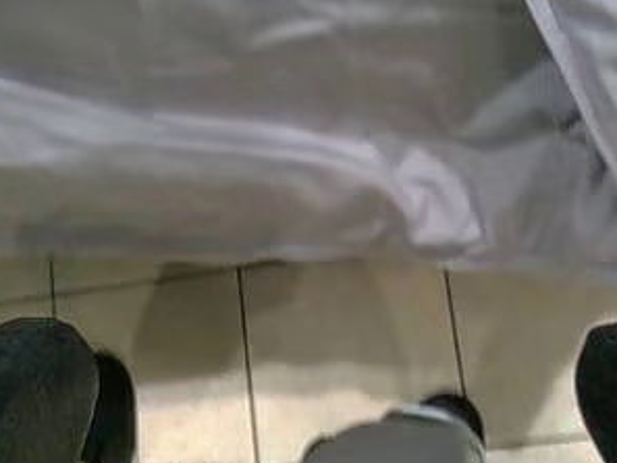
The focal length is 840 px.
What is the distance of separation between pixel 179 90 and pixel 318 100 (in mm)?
67

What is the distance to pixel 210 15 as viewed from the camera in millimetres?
370

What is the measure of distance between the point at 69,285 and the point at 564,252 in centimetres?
48.4

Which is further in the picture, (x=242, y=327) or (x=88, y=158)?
(x=242, y=327)

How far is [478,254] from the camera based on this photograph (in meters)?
0.47

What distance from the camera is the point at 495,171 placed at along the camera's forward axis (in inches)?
17.43

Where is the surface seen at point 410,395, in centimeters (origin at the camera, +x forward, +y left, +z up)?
(69.8, -8.5, -13.8)

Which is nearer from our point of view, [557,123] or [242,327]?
[557,123]

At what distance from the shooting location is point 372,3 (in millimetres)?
366

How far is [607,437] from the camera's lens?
0.327 ft

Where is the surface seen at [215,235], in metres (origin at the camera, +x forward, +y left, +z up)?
(0.490, 0.055, -0.003)

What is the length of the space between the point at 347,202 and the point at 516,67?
0.368 feet

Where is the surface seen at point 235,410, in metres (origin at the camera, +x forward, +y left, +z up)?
(0.723, 0.063, -0.156)

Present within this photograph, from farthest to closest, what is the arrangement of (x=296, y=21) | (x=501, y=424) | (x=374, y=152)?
1. (x=501, y=424)
2. (x=374, y=152)
3. (x=296, y=21)

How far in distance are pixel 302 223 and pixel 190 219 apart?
6.2 centimetres

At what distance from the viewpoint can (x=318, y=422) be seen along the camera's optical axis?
2.324 ft

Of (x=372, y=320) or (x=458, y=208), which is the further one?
(x=372, y=320)

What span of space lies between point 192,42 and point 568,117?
0.584 feet

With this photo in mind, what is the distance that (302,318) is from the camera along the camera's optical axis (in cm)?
72.9

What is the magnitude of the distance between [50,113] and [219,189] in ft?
0.30

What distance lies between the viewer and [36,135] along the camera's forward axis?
0.40m

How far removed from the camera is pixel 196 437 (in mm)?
723

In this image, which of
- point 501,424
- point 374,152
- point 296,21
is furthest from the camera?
point 501,424
